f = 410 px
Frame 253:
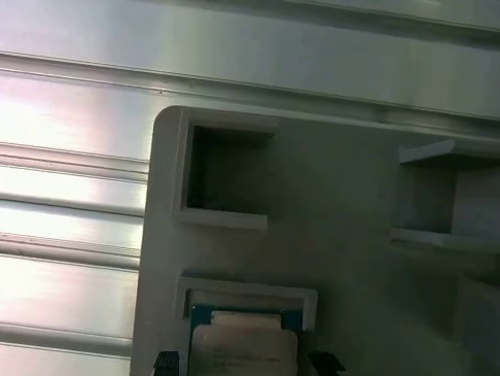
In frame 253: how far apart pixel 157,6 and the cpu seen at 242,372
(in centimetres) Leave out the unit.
15.9
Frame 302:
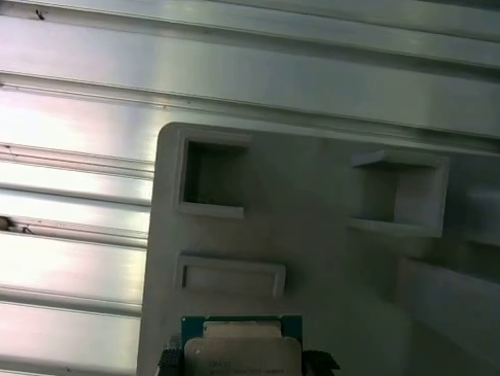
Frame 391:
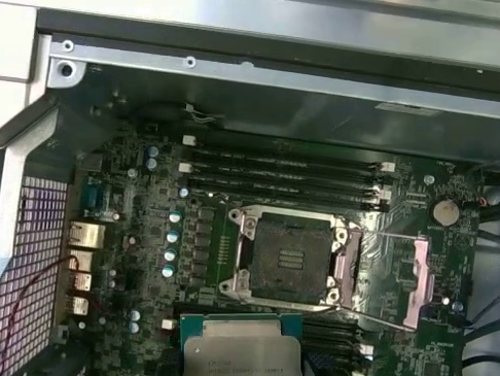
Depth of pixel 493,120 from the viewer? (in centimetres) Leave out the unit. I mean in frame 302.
24.5
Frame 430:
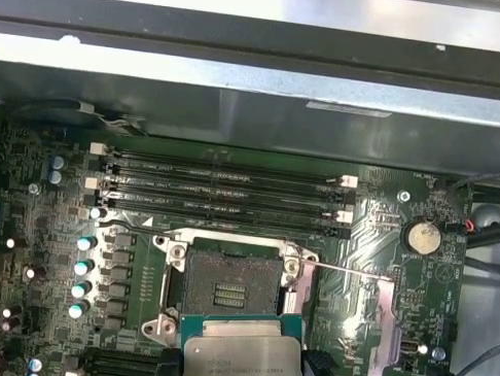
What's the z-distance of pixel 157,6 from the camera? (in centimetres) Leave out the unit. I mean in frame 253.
18.1
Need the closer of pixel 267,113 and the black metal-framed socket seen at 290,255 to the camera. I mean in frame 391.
pixel 267,113
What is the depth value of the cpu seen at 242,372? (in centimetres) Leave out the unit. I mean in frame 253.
15.9
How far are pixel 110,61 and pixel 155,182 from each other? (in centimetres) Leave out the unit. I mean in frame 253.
5.8
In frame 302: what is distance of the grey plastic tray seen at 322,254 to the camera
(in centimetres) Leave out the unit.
22.8
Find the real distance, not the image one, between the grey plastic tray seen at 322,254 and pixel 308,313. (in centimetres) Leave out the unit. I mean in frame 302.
3.4
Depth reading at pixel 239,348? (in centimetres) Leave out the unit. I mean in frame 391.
14.6
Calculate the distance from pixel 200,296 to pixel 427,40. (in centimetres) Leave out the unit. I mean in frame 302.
19.2
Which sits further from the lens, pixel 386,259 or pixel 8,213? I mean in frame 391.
pixel 386,259
